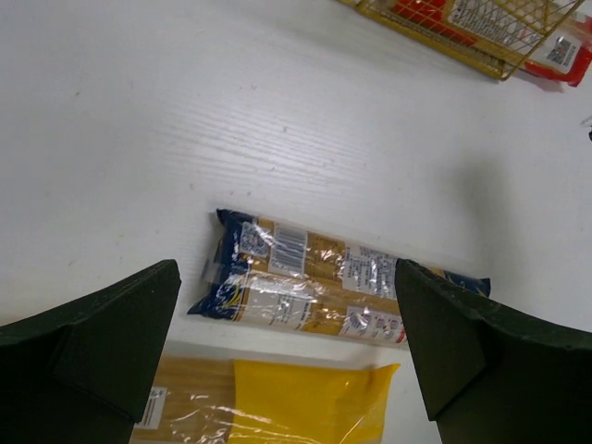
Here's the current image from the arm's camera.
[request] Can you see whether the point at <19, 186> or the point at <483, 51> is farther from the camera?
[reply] the point at <483, 51>
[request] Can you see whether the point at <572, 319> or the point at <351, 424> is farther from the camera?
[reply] the point at <572, 319>
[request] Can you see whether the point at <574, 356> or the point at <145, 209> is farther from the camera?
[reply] the point at <145, 209>
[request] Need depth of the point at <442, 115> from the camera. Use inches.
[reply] 15 in
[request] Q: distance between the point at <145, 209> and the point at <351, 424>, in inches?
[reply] 9 in
